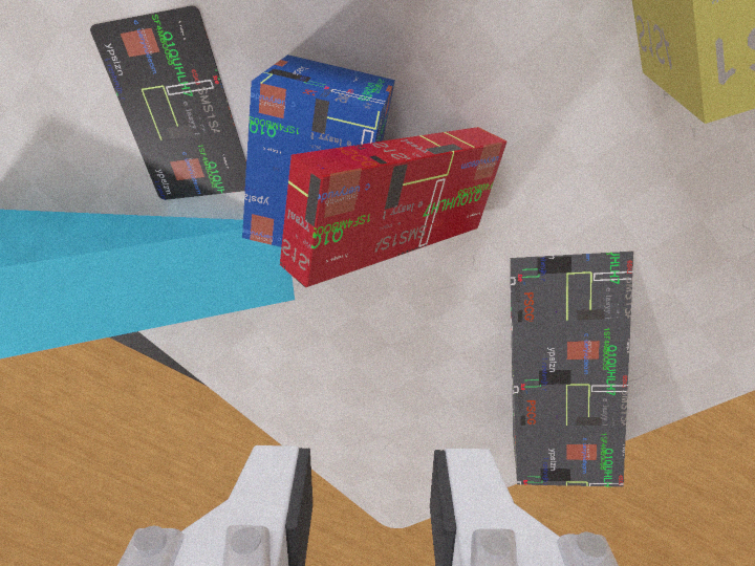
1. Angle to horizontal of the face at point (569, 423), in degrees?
14
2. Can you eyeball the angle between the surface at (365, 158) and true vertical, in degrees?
0
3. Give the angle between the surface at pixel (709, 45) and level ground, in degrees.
0
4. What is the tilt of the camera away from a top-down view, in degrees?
34
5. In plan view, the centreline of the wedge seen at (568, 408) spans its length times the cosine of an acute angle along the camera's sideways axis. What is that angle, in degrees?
82
